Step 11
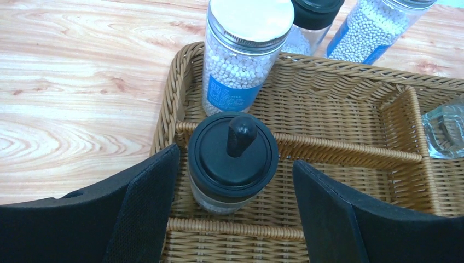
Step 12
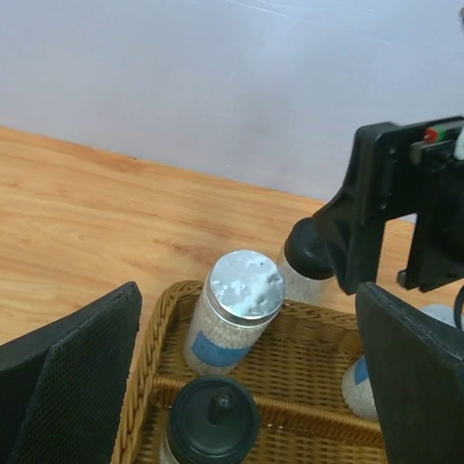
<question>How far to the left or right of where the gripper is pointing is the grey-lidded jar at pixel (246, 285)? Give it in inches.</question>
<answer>left: 0.2</answer>
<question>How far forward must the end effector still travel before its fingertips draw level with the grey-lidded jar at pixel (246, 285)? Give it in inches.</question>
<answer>3.3</answer>
